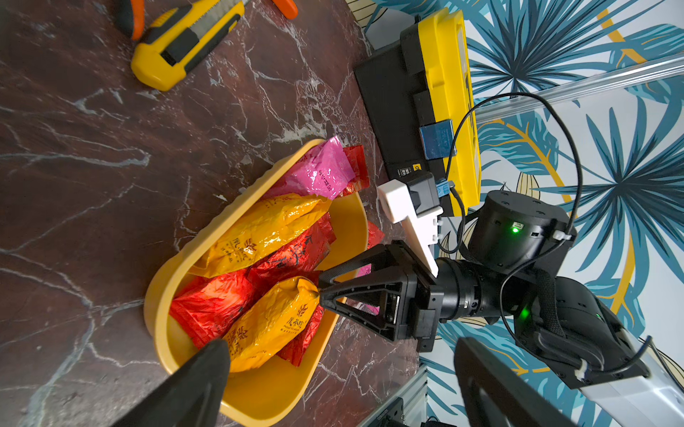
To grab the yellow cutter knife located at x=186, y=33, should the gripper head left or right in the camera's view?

left

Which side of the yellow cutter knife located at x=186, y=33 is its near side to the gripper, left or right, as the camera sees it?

right

